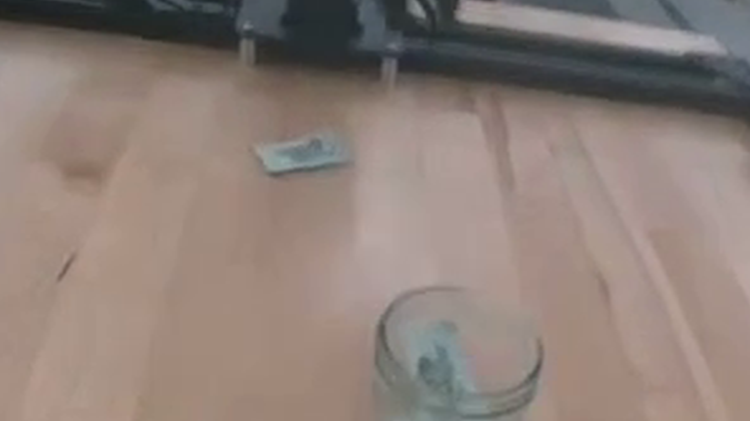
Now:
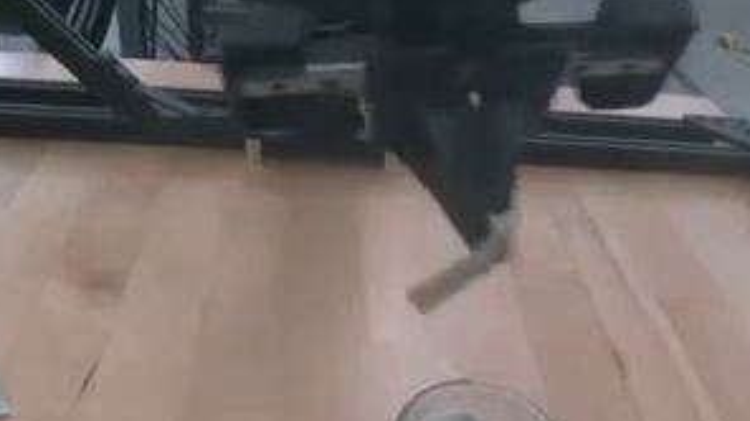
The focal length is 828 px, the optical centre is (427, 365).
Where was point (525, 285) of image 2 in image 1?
[514, 204]
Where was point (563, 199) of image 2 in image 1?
[558, 124]
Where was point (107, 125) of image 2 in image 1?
[97, 13]
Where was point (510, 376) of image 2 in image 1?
[494, 292]
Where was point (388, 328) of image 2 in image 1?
[375, 233]
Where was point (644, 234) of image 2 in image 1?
[638, 166]
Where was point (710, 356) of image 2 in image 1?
[694, 288]
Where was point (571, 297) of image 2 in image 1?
[560, 221]
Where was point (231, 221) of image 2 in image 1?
[220, 121]
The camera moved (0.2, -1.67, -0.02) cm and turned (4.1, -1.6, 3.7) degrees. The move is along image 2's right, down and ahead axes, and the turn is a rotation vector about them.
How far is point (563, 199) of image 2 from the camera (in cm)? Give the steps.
Same point in image 1: (558, 124)
Lens distortion: small
Corrected for the turn = (558, 124) rotated by (-4.1, 1.6, -3.7) degrees = (565, 178)
Disparity in y = 178 - 199 = -21 px
Pixels from centre = 178 - 365 = -187 px
Depth = (focal length · move down - pixels from centre · move ahead) / disparity = (828 · (-1.67) - (-187) · (-0.02)) / (-21) = (-1382.76 - 3.74) / (-21) = -1386.5 / (-21) = 66.0 cm
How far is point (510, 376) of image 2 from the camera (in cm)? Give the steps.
Same point in image 1: (494, 292)
Lens distortion: small
Corrected for the turn = (494, 292) rotated by (-4.1, 1.6, -3.7) degrees = (514, 346)
Disparity in y = 346 - 376 = -30 px
Pixels from centre = 346 - 365 = -19 px
Depth = (focal length · move down - pixels from centre · move ahead) / disparity = (828 · (-1.67) - (-19) · (-0.02)) / (-30) = (-1382.76 - 0.38) / (-30) = -1383.14 / (-30) = 46.1 cm
